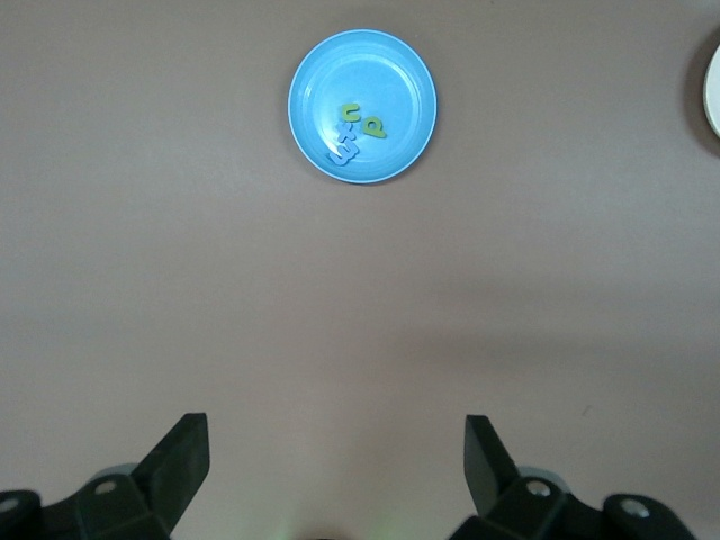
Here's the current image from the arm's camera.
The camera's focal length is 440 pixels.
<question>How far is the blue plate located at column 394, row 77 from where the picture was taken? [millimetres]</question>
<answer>About 592 mm.</answer>
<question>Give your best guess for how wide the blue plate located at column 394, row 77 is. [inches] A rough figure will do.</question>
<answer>About 8 in.</answer>
